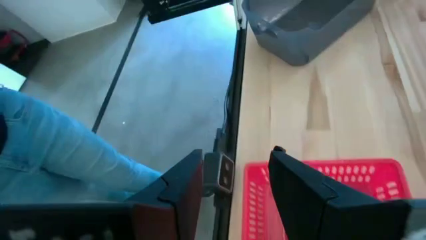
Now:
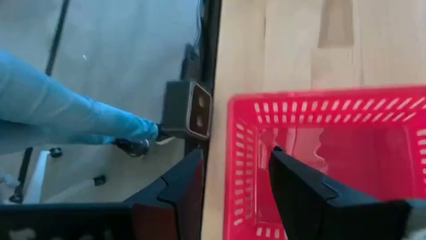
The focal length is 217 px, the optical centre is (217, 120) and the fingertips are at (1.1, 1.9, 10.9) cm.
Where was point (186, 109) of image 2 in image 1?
[217, 170]
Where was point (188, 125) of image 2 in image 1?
[218, 181]
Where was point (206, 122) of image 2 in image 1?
[230, 181]
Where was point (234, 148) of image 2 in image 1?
[248, 198]
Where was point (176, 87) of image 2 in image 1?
[210, 156]
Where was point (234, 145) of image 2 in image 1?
[248, 196]
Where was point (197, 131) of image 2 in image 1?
[224, 186]
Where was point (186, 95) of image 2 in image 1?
[217, 161]
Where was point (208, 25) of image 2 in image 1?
[232, 112]
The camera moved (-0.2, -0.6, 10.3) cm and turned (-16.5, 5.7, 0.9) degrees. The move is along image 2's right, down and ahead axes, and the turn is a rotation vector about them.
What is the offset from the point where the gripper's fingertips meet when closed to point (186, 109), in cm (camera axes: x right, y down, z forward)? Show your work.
Same point in image 1: (217, 170)
Lens distortion: small
With the camera's turn undone = (217, 170) rotated by (16.5, -5.7, -0.9) degrees = (196, 107)
Shift in x = 196 - 186 = 10 px
Pixels from centre = 196 - 217 = -21 px
Depth = (focal length · move right - pixels from centre · move ahead) / shift = (217 · (-0.2) - (-21) · 10.3) / 10 = (-43.4 - (-216.3)) / 10 = 172.9 / 10 = 17.3 cm
Right of the camera = (x - centre x) · depth / focal length = (186 - 217) · 17.3 / 217 = -2.5 cm
Down from the camera = (y - centre y) · depth / focal length = (109 - 120) · 17.3 / 217 = -0.9 cm
From the fingertips = (right, down, depth) - fingertips = (-2.5, -0.9, 17.3) - (1.1, 1.9, 10.9) = (-3.6, -2.8, 6.4) cm
Between the fingers? no
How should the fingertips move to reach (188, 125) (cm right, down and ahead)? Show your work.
Same point in image 1: (218, 181)
Lens distortion: small
With the camera's turn undone = (218, 181) rotated by (16.5, -5.7, -0.9) degrees = (197, 117)
Shift in x = 197 - 188 = 9 px, too small to triangulate
Depth by eye ≈ 17.1 cm
Right of the camera = (x - centre x) · depth / focal length = (188 - 217) · 17.1 / 217 = -2.3 cm
Down from the camera = (y - centre y) · depth / focal length = (125 - 120) · 17.1 / 217 = 0.4 cm
From the fingertips = (right, down, depth) - fingertips = (-2.3, 0.4, 17.1) - (1.1, 1.9, 10.9) = (-3.4, -1.5, 6.2) cm
Between the fingers? no
